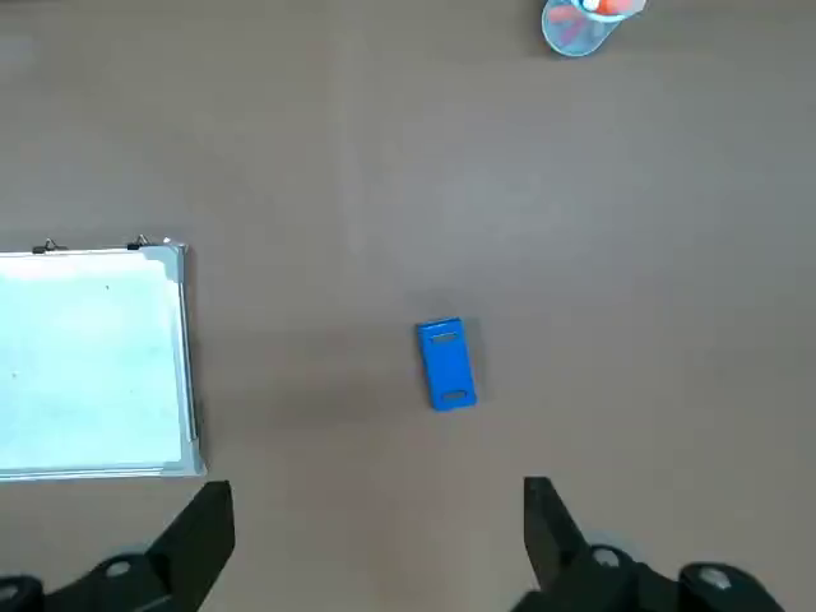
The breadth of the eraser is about 56 mm.
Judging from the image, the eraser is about 110 mm long.
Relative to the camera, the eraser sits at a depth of 599 mm.
